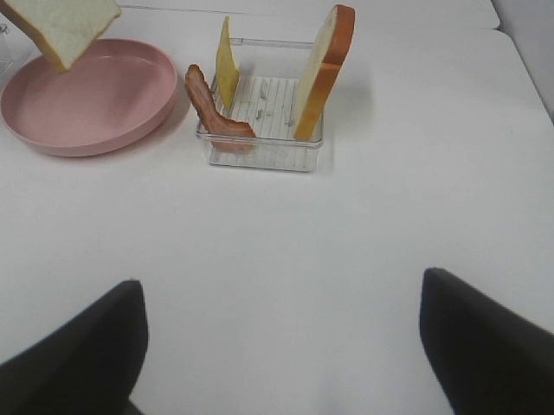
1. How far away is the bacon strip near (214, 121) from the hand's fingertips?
36.3cm.
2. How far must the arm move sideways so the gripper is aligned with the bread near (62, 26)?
Left by 20.8cm.
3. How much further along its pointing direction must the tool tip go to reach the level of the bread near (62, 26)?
37.5cm.
